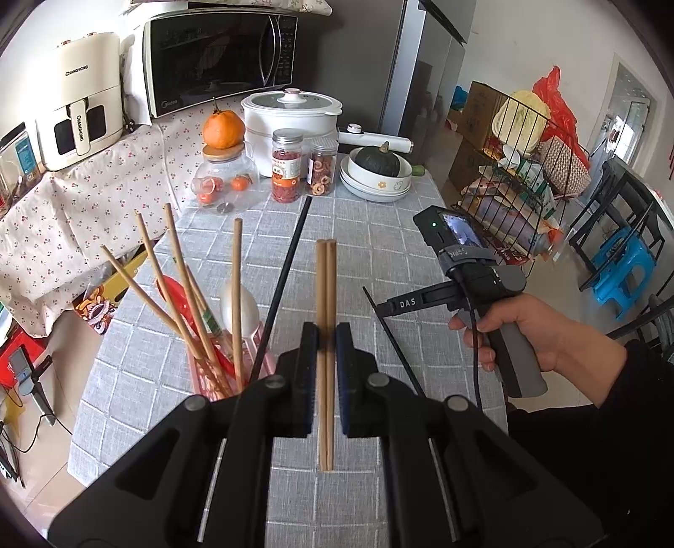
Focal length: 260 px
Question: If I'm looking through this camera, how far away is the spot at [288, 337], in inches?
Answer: Close to 13.1 inches.

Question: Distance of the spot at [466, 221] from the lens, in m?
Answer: It's roughly 0.269 meters from the lens.

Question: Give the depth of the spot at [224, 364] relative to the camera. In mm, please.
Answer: 221 millimeters or so.

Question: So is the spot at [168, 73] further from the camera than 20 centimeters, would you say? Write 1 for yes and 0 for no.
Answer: 1

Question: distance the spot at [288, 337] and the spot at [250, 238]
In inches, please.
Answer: My estimate is 7.9 inches.

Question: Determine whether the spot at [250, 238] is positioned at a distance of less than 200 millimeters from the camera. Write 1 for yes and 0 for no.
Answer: 0

